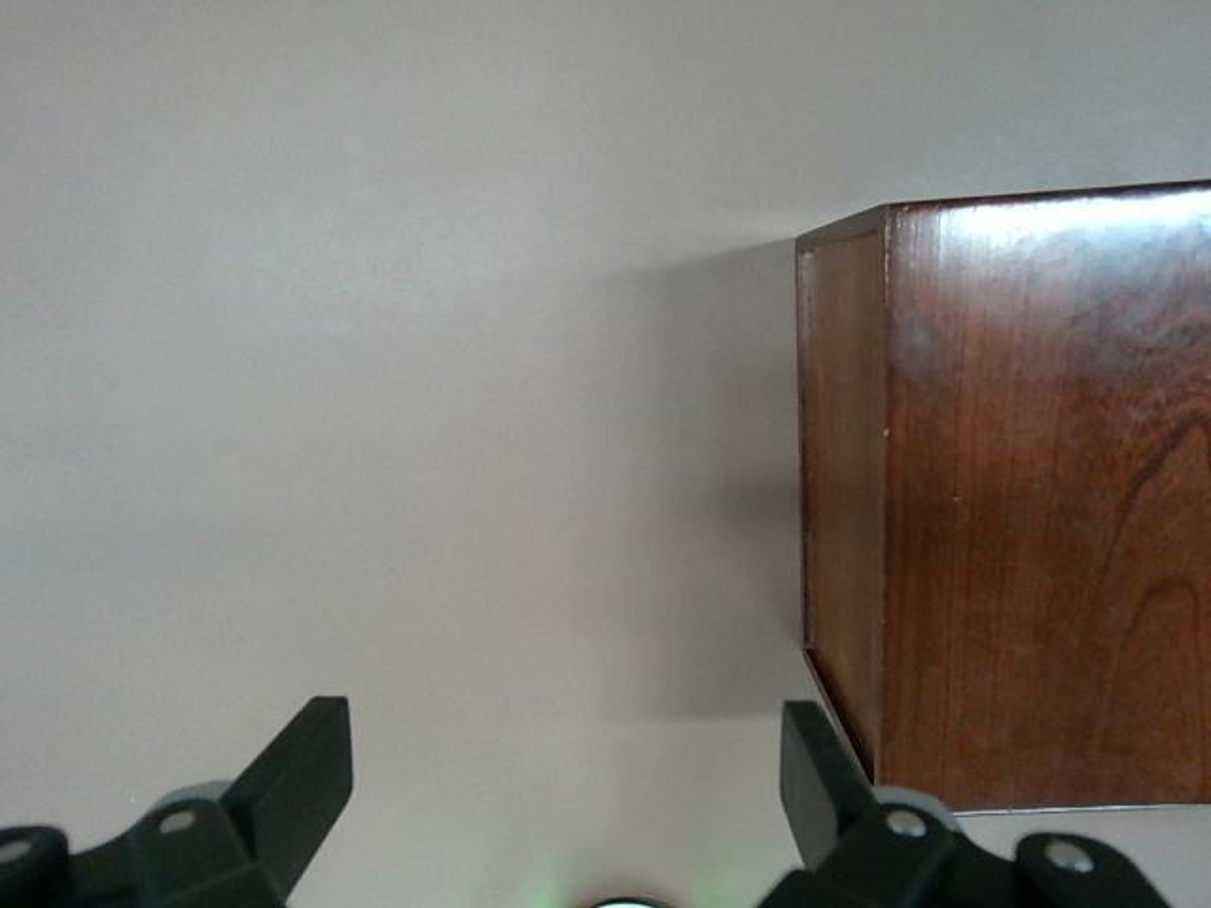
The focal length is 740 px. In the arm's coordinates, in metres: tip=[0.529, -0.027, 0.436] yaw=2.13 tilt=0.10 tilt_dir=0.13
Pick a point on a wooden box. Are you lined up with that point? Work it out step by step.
Wooden box: pixel (1007, 350)
Spot straight below the gripper: (621, 441)
Offset right in the picture ≈ 0.202 m
Offset up in the picture ≈ 0.075 m
Picture right, in the arm's axes = (cos(yaw), sin(yaw)) = (cos(2.13), sin(2.13)) = (-0.531, 0.848)
Picture up, in the arm's axes = (-sin(yaw), cos(yaw)) = (-0.848, -0.531)
Move = offset right · picture right + offset up · picture up = 0.202 · (-0.531, 0.848) + 0.075 · (-0.848, -0.531) = (-0.171, 0.131) m
Goal = tip + move = (0.529, -0.027) + (-0.171, 0.131) = (0.358, 0.104) m
Distance to move = √((-0.171)² + 0.131²) = 0.215 m
Lined up (within 0.02 m)? 0.215 ≥ 0.02, so no
